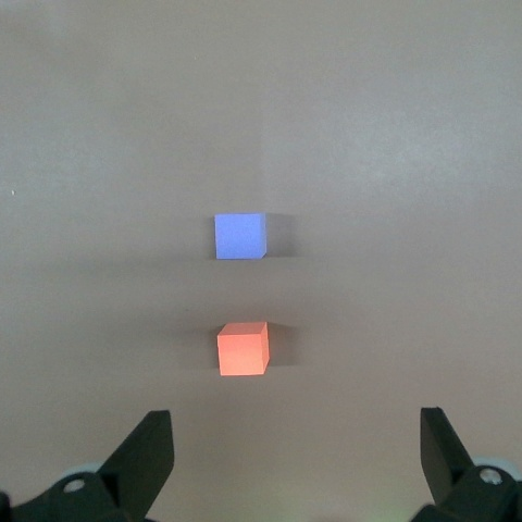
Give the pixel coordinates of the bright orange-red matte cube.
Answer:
(243,349)
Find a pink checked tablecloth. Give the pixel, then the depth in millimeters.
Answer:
I'd need a view that shows the pink checked tablecloth, and this one doesn't.
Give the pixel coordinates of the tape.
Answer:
I don't see the tape anywhere in the frame.
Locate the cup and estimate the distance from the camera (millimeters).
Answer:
I can't tell, because I don't see any cup.
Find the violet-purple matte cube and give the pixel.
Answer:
(239,236)
